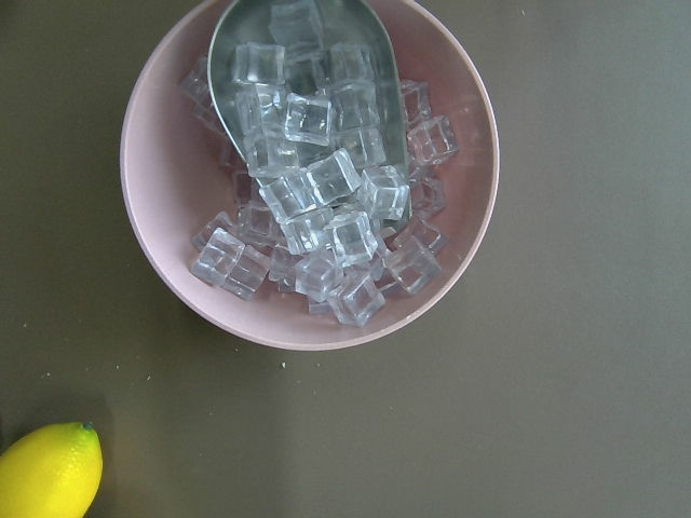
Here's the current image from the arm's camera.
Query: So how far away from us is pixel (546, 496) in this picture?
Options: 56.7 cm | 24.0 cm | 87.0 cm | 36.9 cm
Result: 36.9 cm
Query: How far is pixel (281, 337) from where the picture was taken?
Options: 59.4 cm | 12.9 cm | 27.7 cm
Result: 27.7 cm
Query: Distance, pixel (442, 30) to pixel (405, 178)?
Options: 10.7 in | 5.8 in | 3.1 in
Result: 3.1 in
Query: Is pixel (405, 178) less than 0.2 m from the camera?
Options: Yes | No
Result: No
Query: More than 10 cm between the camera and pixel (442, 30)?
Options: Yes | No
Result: Yes
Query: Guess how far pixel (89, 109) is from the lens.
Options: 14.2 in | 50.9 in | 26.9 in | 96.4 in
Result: 14.2 in
